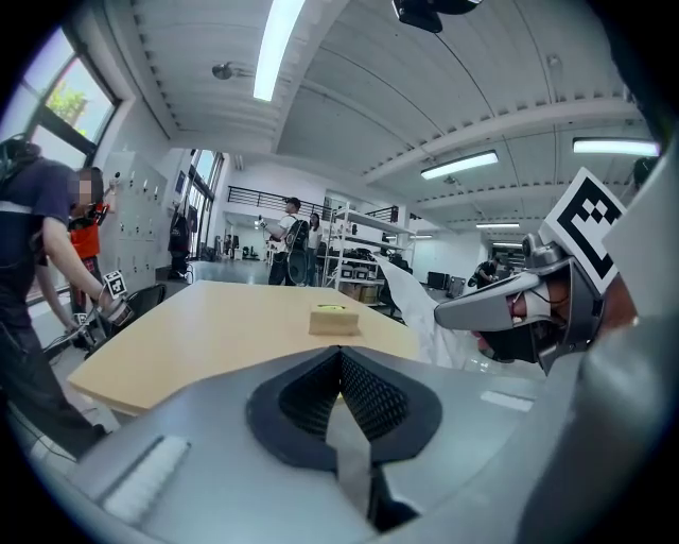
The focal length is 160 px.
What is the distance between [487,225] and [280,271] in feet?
16.875

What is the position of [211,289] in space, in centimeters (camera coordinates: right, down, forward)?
(-71.4, 10.4, 75.2)

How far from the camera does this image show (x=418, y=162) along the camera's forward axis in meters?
2.237

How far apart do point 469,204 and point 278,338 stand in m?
4.864

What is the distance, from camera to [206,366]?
0.850 feet

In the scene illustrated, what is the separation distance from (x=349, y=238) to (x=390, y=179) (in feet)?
5.390

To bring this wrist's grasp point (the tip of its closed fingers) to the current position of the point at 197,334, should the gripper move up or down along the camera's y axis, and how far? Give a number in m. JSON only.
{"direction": "down", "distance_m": 0.128}

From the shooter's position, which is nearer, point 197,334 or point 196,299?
point 197,334

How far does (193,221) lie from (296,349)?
3241 mm

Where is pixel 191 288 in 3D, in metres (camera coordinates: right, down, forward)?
(-0.799, 0.095, 0.680)

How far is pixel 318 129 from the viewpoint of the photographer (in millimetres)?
1805

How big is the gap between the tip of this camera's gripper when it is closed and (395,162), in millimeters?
3054

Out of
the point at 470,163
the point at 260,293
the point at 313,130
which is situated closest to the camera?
the point at 260,293

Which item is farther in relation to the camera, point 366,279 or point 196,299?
point 366,279

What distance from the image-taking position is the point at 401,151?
209.3 cm

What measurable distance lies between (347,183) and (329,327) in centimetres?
320.3

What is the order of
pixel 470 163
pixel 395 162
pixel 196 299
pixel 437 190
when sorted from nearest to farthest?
pixel 196 299, pixel 470 163, pixel 395 162, pixel 437 190

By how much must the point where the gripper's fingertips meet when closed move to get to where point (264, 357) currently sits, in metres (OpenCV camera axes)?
(-0.195, 0.163, 0.240)

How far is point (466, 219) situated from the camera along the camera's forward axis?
4303 millimetres

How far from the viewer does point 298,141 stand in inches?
82.58

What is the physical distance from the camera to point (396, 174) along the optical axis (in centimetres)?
280.1

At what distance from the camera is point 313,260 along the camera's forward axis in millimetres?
3103

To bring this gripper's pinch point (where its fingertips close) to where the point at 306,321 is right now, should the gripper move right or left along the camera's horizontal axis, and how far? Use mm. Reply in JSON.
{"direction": "left", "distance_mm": 141}

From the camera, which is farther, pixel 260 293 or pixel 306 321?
pixel 260 293

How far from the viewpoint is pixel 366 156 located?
2.399 m

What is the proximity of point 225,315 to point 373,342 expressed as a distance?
21.39 inches

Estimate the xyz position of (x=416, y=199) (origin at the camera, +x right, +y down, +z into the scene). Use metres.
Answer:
(2.015, -1.892, 3.802)
